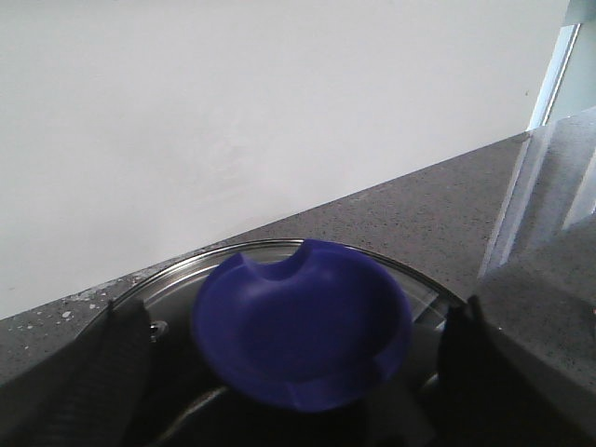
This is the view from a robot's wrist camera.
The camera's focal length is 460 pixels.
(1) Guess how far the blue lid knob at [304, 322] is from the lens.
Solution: It's 0.134 metres away.
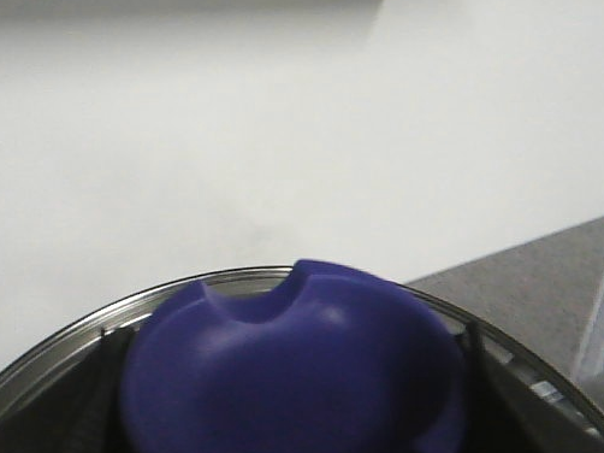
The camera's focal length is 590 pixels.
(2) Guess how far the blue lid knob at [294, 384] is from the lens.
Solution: It's 0.094 metres away.
